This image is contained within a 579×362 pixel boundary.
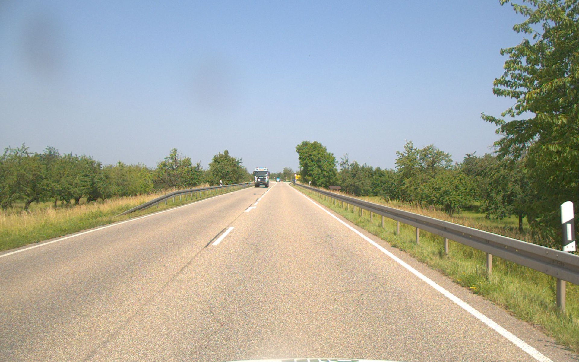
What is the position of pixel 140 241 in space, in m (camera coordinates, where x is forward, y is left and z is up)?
(11.84, 3.75, -1.46)

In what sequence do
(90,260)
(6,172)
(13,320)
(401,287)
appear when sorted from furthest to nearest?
1. (6,172)
2. (90,260)
3. (401,287)
4. (13,320)

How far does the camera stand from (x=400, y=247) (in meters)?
11.1

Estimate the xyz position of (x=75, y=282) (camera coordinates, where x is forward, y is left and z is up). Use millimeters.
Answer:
(7028, 3158, -1441)

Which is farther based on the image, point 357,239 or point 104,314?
point 357,239

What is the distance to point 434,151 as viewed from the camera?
70.8m

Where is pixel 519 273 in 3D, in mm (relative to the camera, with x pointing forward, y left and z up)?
(9628, -4446, -1795)

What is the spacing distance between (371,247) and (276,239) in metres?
2.48

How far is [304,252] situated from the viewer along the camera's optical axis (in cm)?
1022

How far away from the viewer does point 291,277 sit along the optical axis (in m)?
7.55

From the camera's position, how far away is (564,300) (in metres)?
7.09

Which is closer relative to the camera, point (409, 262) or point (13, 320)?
point (13, 320)

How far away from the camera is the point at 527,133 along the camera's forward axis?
1214 centimetres

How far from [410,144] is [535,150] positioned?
62.9 meters

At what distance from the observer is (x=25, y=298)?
624 cm

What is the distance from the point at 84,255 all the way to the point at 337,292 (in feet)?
18.5

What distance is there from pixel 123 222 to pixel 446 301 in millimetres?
13309

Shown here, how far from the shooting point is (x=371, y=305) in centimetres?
597

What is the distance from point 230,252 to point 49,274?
3555mm

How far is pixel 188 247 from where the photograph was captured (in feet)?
35.1

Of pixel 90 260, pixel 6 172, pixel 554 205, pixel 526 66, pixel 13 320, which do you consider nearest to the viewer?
pixel 13 320

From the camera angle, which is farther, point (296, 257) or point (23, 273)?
point (296, 257)

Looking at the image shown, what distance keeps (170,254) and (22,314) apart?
4.34 metres
